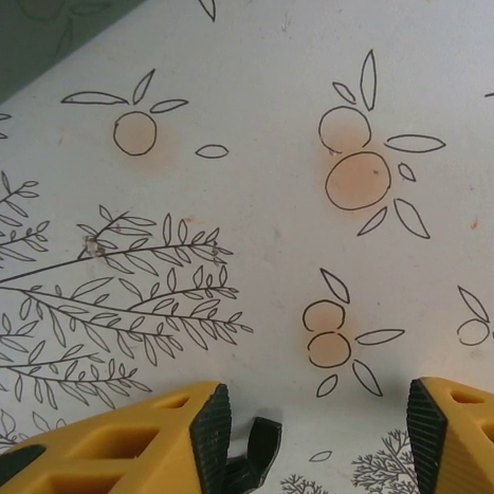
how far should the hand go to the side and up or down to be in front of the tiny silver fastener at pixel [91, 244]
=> left: 4.6cm, then up: 3.6cm
